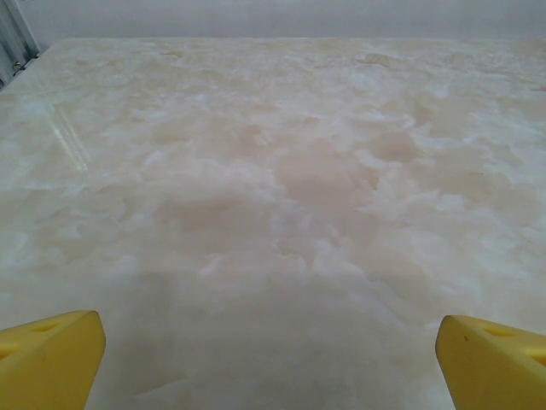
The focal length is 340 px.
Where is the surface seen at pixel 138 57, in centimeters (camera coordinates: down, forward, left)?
(-16.1, 35.7, 13.8)

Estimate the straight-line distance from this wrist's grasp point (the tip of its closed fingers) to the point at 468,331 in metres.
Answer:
0.050

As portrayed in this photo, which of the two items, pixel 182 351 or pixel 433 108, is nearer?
pixel 182 351

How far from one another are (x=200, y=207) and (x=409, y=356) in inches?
5.52

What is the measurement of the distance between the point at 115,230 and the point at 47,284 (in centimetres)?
4.5

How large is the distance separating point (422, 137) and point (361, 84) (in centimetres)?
8.7

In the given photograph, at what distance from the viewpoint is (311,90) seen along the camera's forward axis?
1.004ft

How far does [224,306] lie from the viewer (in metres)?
0.168

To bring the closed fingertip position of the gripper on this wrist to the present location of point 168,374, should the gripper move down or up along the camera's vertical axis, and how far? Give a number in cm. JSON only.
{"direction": "down", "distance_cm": 3.9}

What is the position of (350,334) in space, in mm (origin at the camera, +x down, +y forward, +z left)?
(60, 157, -39)

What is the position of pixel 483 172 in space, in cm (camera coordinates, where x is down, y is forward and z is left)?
(-2.4, 22.9, -14.9)

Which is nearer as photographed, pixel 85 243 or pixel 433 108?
pixel 85 243

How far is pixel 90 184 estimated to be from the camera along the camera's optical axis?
0.227m

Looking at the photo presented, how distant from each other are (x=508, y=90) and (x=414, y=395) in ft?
0.959

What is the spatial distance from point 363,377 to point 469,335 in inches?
3.06

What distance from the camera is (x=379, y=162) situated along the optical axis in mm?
238

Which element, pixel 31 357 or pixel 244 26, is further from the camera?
pixel 244 26

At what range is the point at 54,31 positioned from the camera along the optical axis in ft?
1.322

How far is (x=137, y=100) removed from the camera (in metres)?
0.299

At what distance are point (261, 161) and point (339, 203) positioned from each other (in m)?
0.064

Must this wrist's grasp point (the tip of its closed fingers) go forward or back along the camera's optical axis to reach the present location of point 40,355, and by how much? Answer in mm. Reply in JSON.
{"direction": "back", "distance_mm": 23}

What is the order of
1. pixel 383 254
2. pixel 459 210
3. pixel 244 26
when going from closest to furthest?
pixel 383 254, pixel 459 210, pixel 244 26

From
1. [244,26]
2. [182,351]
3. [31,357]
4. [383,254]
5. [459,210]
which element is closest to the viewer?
[31,357]

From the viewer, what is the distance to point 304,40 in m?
0.379

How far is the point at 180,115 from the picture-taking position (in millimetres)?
281

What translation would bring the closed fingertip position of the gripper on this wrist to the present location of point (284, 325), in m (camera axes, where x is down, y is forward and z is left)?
(0.022, 0.067, -0.007)

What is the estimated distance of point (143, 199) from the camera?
8.57 inches
